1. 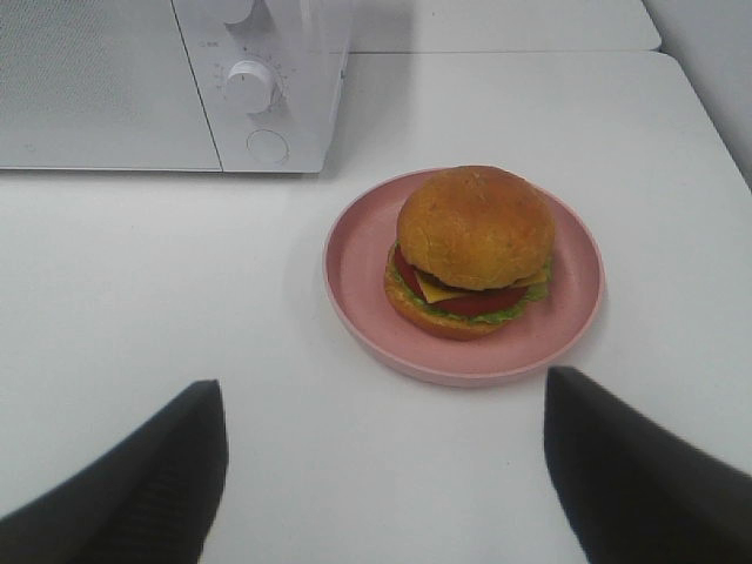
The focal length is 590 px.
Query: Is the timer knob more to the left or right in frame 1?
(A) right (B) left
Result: B
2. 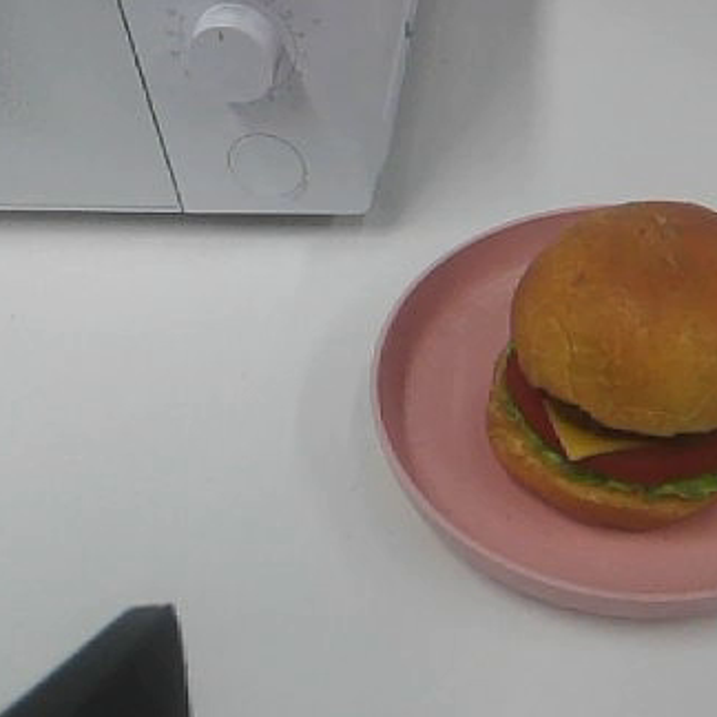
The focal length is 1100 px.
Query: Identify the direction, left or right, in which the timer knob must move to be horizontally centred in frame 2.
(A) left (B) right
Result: B
